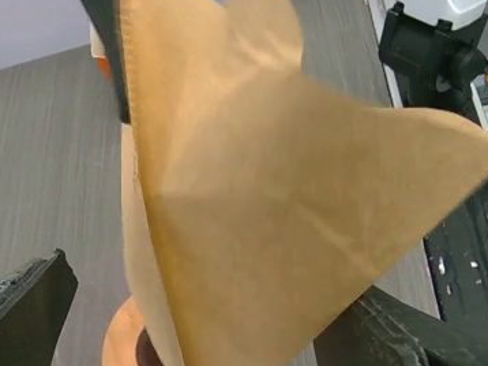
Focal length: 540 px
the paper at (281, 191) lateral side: right
